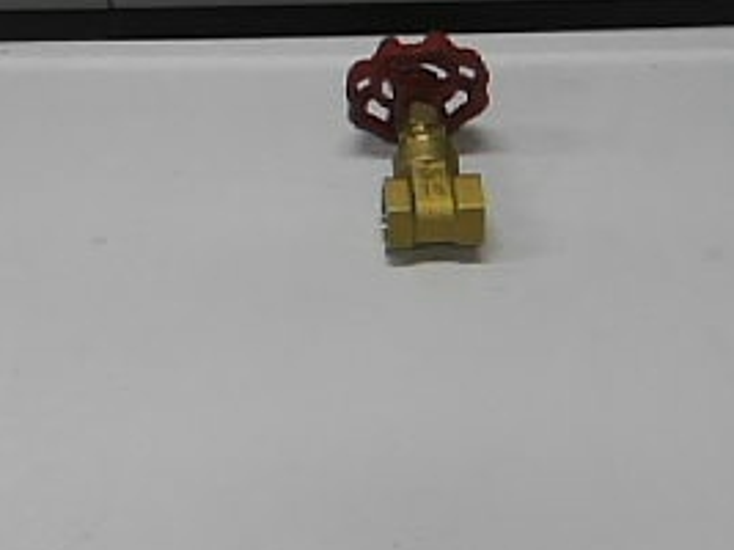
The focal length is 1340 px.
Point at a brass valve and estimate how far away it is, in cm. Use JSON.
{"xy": [419, 89], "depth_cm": 48.0}
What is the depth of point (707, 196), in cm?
49.5
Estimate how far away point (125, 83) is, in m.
0.526
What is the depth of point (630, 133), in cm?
51.7
